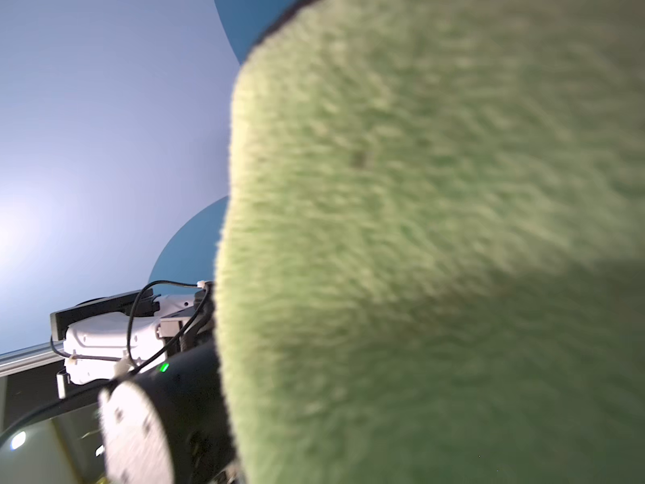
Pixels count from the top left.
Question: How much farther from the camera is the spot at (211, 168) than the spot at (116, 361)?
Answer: 39 centimeters

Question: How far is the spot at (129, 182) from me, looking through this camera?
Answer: 62 centimeters

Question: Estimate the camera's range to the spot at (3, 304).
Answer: 60 centimeters

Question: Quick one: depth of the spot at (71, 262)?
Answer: 63 centimeters

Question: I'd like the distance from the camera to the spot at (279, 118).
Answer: 5 centimeters

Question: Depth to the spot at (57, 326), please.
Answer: 33 centimeters

